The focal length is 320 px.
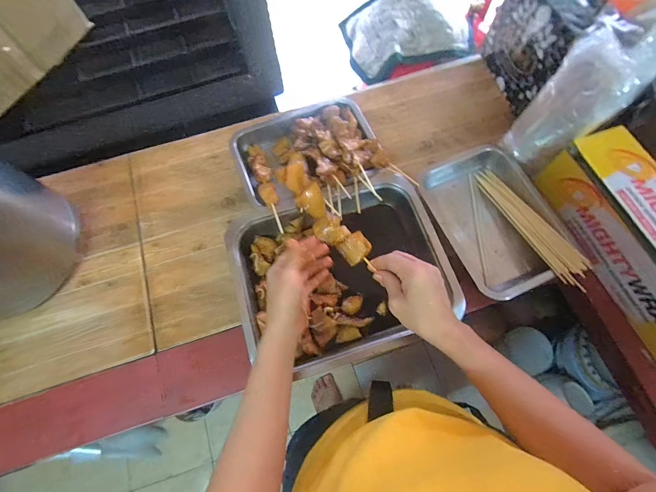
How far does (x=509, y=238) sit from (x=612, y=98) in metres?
0.26

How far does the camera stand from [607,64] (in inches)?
16.42

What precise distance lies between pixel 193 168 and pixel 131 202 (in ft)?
0.43

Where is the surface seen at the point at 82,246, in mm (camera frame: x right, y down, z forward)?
(-435, 1, 576)

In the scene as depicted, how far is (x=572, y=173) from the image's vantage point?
1.746ft

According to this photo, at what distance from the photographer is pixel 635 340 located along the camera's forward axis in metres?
0.53

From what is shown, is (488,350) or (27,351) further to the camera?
(27,351)

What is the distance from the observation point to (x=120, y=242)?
23.21 inches

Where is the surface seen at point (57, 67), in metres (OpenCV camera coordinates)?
(-0.663, -0.437, 0.796)

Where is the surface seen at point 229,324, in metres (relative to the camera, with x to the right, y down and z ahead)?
(-0.165, 0.131, 0.541)

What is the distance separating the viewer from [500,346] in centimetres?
106.0

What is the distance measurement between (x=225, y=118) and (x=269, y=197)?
0.35 meters

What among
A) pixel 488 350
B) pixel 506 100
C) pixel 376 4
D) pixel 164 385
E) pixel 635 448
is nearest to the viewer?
pixel 488 350

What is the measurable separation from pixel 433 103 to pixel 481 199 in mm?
240

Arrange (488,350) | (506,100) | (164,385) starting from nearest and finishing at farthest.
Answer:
(488,350) < (164,385) < (506,100)

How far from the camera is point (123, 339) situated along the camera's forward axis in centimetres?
53.6

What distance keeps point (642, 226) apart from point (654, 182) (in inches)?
3.54

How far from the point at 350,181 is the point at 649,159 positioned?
462 mm

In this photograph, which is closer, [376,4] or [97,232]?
[97,232]

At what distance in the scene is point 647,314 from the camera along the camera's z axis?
0.49 meters

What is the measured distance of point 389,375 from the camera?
1.22 m

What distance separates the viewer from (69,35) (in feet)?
2.58

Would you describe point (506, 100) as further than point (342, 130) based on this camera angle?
Yes
